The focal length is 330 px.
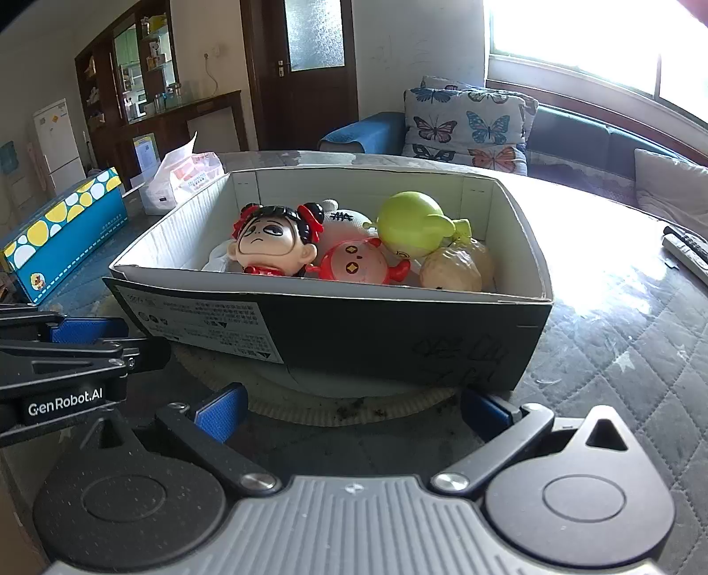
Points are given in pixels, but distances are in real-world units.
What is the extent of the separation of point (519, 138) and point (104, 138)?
14.930 feet

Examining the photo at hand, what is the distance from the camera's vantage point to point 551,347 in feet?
0.677

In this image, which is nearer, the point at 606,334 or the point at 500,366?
the point at 500,366

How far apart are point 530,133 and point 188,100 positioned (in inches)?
101.28

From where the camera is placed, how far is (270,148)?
7.707 feet

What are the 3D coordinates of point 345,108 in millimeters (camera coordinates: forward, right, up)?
(2013, -63, 1402)

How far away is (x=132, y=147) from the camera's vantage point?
2786 millimetres

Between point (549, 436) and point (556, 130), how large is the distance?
186.5cm

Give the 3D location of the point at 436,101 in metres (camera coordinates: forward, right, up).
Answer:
(1.331, 0.398, 0.993)

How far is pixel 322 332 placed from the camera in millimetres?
169

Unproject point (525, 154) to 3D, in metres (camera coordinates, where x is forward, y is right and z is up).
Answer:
(1.308, 0.826, 0.739)

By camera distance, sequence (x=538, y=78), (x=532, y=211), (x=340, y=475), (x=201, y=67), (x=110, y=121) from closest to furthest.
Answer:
(x=340, y=475) < (x=532, y=211) < (x=538, y=78) < (x=201, y=67) < (x=110, y=121)

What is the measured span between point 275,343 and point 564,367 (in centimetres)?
19.3

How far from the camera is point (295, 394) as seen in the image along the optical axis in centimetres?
19.5

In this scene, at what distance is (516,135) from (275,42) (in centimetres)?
197.2

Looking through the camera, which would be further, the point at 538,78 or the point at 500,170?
the point at 538,78

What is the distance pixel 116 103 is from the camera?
2.740 metres

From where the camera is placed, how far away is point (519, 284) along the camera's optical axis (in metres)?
0.189

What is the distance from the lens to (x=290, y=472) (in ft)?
0.513

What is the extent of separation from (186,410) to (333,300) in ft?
0.271

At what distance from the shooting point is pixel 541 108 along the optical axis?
127.4 cm

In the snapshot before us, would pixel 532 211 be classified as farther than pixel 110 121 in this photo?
No

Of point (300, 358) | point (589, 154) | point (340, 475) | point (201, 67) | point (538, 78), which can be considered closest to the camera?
point (340, 475)
